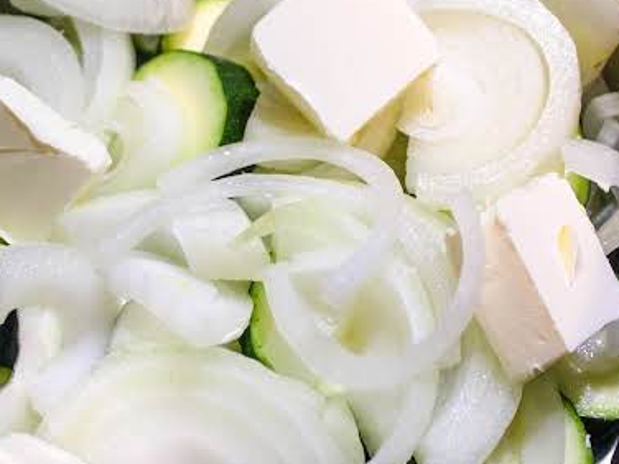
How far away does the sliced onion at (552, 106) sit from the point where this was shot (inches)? 15.5 inches
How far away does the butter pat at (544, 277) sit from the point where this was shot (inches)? 14.3 inches
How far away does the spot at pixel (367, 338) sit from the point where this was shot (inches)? 14.9 inches
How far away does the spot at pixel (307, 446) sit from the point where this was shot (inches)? 14.2 inches
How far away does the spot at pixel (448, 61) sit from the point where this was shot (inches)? 16.1 inches
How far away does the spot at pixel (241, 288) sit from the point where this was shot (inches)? 15.2 inches
